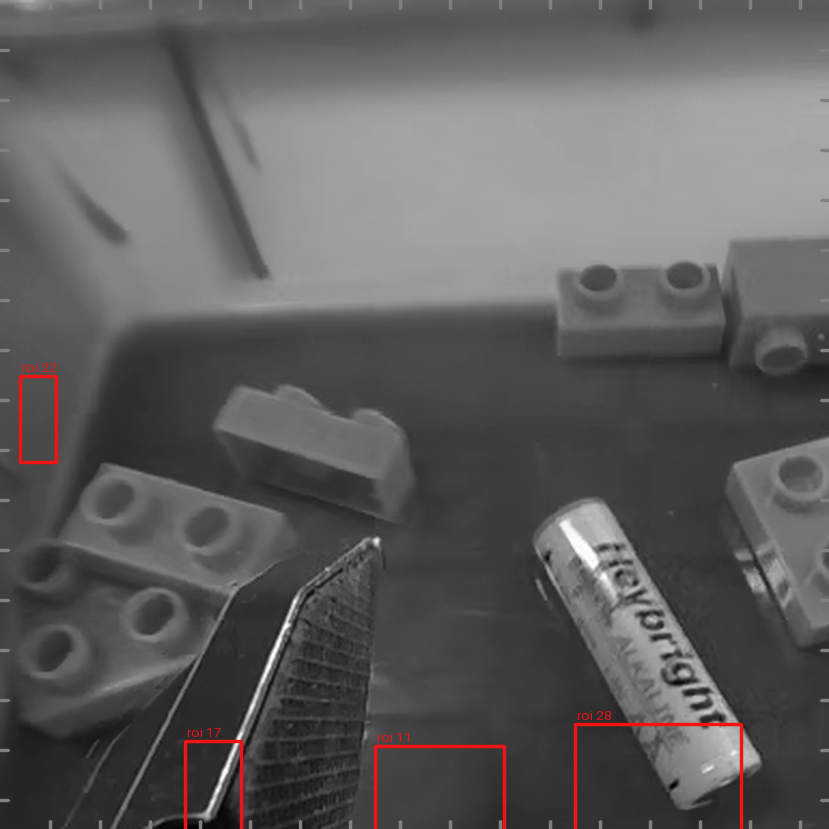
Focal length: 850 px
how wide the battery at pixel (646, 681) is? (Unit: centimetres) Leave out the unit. 1.4
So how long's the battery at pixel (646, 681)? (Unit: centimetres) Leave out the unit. 5.0
